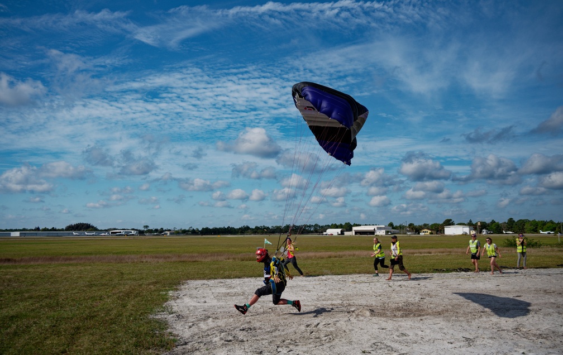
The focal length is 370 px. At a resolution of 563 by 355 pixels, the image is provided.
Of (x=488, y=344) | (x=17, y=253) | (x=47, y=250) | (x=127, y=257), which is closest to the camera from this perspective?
(x=488, y=344)

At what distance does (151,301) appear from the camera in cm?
1210

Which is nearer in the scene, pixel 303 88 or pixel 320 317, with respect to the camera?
pixel 320 317

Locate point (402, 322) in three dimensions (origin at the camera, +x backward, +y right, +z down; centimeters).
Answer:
(-919, 303, 364)

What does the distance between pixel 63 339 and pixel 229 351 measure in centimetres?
388

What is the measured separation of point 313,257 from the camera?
30.2m

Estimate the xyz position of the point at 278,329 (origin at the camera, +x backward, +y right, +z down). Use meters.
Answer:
(-8.79, -0.06, 3.65)

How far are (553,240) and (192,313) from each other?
80526mm

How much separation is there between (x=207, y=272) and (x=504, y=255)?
2366 cm

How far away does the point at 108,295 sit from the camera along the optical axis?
43.3 ft

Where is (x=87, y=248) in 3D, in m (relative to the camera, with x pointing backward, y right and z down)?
(-58.62, -30.94, 11.38)

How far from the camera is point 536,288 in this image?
44.3ft

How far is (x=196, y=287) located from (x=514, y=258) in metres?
23.8

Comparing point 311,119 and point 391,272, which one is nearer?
point 311,119

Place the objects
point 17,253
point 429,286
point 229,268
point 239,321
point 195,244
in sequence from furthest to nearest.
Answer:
point 195,244 → point 17,253 → point 229,268 → point 429,286 → point 239,321

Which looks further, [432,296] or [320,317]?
[432,296]

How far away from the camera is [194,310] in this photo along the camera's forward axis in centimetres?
1088

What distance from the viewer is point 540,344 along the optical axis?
7551 mm

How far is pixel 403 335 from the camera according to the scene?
324 inches

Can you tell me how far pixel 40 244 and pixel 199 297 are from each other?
7635 cm

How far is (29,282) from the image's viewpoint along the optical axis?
16781 mm

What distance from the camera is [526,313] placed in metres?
9.90

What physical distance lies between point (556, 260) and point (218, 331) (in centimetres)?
2466
